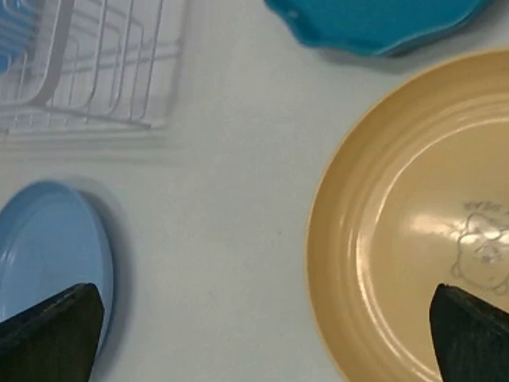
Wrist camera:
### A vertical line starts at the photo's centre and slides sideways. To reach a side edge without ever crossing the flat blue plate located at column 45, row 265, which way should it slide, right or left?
right

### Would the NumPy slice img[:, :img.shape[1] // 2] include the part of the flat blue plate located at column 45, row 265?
yes

